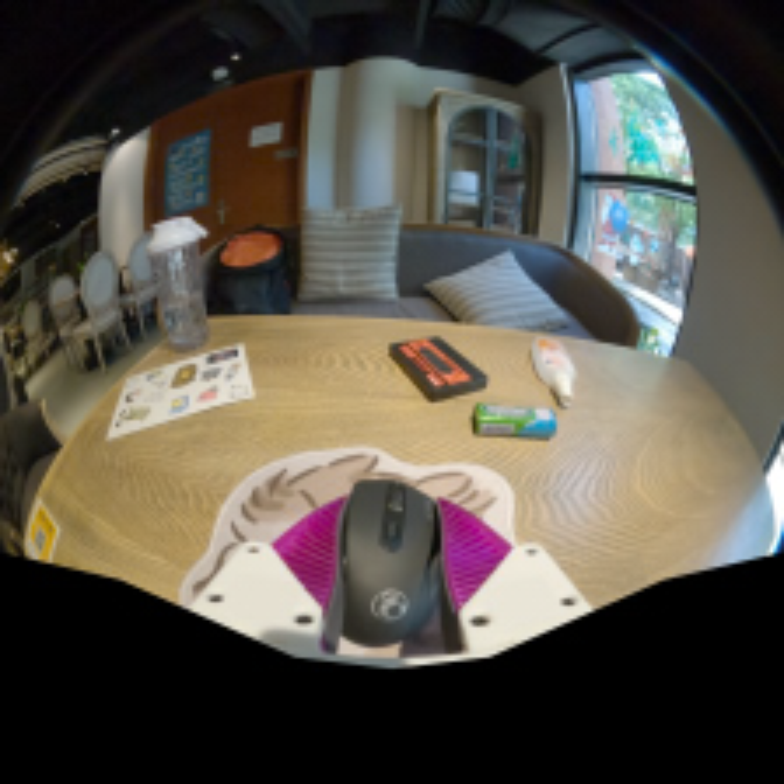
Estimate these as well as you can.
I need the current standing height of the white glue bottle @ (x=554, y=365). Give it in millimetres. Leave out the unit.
25
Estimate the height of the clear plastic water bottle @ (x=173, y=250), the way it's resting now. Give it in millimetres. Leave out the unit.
208
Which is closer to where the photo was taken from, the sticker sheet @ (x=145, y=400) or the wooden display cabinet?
sticker sheet
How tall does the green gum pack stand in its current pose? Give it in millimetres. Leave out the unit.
22
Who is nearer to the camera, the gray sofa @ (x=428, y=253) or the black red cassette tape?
black red cassette tape
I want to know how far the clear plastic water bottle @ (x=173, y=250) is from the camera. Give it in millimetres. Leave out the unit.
317
